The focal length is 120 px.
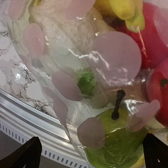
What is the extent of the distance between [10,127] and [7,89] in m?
0.099

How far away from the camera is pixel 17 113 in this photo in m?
0.228

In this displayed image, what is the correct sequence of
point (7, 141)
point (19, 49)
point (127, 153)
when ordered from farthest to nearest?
point (7, 141)
point (19, 49)
point (127, 153)

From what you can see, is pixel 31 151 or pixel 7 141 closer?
pixel 31 151

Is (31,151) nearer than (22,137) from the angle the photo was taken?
Yes

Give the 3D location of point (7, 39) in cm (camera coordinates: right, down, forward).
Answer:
(-14.8, -8.4, 19.1)

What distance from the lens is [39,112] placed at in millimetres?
215

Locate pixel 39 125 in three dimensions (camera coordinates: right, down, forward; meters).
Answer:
(-0.090, 0.082, 0.223)

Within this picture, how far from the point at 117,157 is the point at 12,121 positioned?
0.256 metres

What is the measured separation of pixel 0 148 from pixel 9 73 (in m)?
0.269

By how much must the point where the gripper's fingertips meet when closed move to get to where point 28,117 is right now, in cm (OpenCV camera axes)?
(-12.0, 1.7, 12.9)

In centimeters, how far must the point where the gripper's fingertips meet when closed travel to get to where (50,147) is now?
18.5

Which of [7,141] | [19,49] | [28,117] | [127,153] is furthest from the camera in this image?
[7,141]

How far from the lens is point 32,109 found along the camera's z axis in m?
0.216

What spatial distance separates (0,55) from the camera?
20.3 centimetres

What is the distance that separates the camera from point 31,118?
223mm

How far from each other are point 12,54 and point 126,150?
231 mm

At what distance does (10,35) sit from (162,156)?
27.1 centimetres

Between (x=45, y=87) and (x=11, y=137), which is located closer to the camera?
(x=45, y=87)

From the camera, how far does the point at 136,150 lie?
66 mm

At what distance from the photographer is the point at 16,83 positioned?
0.209 metres

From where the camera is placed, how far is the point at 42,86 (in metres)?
0.200

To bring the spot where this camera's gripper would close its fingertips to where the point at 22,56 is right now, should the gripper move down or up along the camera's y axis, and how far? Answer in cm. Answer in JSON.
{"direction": "up", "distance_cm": 9.9}

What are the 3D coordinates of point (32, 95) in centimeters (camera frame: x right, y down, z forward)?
(-9.5, 2.2, 20.8)

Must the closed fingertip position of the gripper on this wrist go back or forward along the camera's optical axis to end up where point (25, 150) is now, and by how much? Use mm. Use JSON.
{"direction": "back", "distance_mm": 24}

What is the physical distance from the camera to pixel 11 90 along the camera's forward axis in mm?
216
